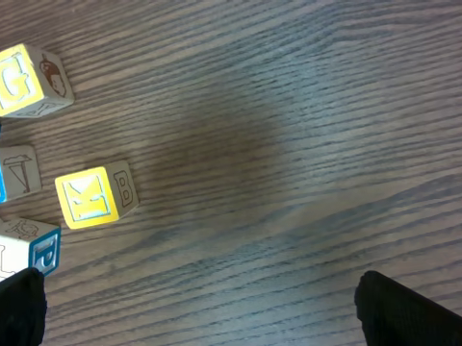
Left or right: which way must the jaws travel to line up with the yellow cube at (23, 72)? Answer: Left
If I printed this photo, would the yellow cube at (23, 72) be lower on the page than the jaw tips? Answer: No
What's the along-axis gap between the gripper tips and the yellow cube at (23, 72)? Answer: 9.2 centimeters
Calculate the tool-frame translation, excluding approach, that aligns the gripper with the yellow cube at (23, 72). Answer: Left by 9.4 centimeters; up by 5.2 centimeters
